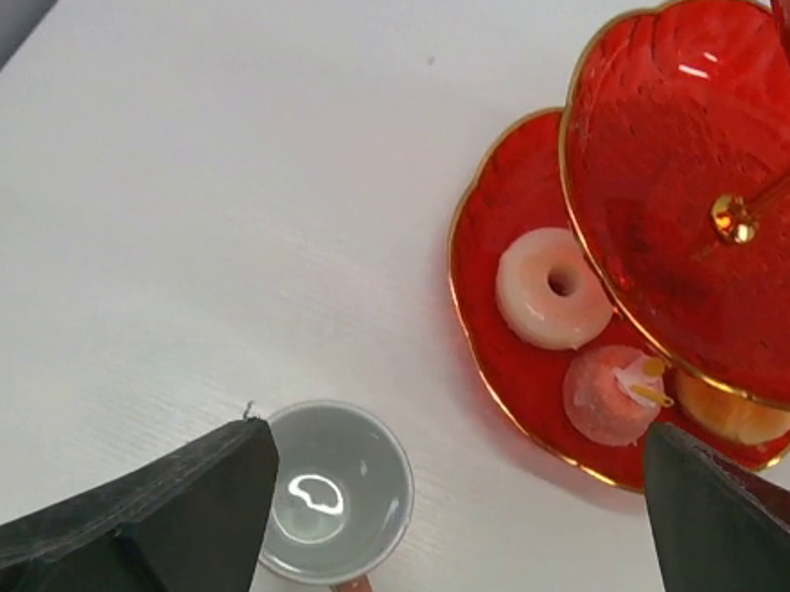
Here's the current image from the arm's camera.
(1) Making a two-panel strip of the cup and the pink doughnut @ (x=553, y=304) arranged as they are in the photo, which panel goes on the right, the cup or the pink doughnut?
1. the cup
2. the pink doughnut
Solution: 2
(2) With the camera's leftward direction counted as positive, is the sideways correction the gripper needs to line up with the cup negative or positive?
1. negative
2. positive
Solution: 2
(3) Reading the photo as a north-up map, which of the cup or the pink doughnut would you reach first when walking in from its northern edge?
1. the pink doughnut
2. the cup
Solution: 1
